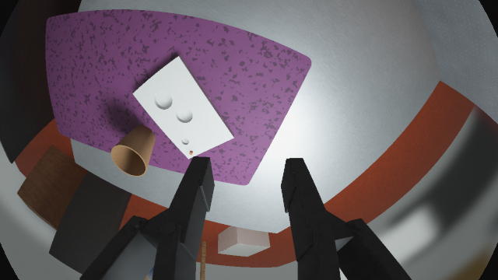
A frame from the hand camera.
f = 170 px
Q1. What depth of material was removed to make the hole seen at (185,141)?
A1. ~0.6 cm.

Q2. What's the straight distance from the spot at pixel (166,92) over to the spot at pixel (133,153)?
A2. ~15.5 cm.

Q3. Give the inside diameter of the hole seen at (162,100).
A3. ~3.6 cm.

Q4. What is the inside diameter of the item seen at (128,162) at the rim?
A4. ~7.4 cm.

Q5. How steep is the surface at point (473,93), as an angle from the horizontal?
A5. ~90 degrees.

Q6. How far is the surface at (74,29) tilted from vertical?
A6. ~90 degrees.

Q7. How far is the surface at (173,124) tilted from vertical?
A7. ~90 degrees.

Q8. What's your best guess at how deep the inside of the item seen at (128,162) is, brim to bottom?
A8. ~7.8 cm.

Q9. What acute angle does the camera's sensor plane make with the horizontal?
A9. ~37 degrees.

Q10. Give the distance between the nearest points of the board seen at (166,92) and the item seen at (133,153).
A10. ~2.9 cm.

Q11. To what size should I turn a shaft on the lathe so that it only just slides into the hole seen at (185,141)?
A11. ~1.6 cm.

